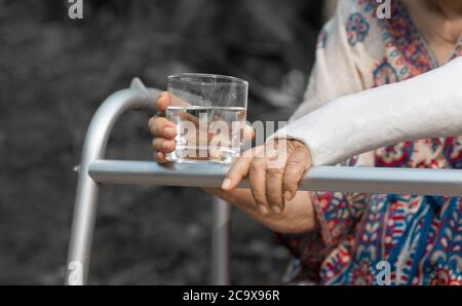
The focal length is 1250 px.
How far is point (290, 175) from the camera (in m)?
1.221
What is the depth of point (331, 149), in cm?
130.1
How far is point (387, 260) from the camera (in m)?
1.528
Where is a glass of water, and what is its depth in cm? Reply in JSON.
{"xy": [206, 116], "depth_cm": 133.8}
